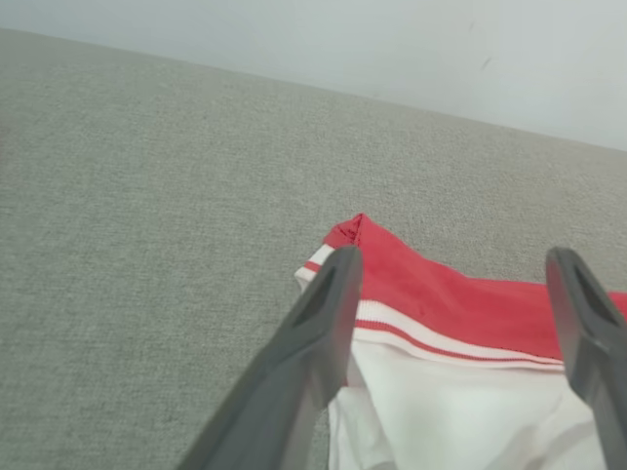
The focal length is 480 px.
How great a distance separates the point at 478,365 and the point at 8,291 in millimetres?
178

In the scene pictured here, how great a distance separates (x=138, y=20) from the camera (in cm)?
53.0

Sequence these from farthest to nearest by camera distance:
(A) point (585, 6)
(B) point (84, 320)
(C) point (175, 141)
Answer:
(A) point (585, 6) → (C) point (175, 141) → (B) point (84, 320)

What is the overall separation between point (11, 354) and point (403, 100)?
48.5 centimetres

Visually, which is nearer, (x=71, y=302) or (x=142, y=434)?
(x=142, y=434)

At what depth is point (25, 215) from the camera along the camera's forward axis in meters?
0.229

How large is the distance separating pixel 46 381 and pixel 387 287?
0.412 ft

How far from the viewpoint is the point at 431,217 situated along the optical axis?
262 mm

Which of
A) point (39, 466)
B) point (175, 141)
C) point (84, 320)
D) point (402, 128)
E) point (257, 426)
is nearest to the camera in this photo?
point (257, 426)

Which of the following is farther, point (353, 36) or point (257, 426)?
point (353, 36)

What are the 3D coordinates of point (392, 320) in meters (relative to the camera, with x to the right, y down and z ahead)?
(0.033, 0.036, 0.195)

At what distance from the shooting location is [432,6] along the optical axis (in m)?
0.503

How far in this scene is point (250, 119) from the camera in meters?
0.319

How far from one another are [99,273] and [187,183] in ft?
0.219

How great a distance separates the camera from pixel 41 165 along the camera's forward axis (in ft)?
0.840

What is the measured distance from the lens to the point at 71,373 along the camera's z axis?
17.8 centimetres

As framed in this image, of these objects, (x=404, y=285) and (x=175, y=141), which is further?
(x=175, y=141)

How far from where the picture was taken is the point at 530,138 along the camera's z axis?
39.8cm

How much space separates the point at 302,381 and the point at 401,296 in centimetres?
13.4

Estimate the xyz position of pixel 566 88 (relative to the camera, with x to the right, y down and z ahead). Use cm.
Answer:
(31.7, -19.1, 54.8)

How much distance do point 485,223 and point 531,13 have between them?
1.214ft

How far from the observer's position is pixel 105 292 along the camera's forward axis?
20.3cm

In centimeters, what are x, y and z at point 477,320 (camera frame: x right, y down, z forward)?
(7.3, 3.9, 20.1)
